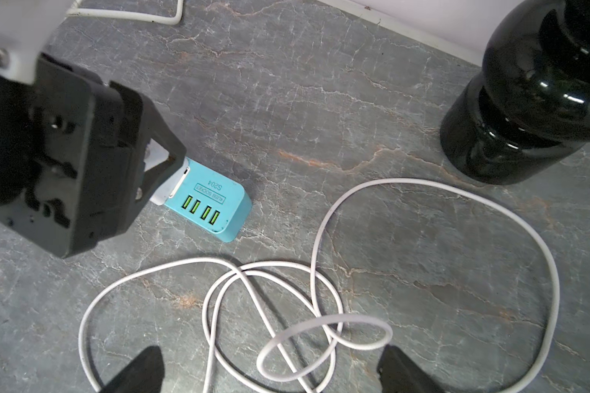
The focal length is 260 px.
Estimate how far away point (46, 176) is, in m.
0.084
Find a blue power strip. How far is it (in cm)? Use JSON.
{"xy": [211, 200], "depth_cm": 22.8}
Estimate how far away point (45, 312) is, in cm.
25.4
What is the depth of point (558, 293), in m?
0.197
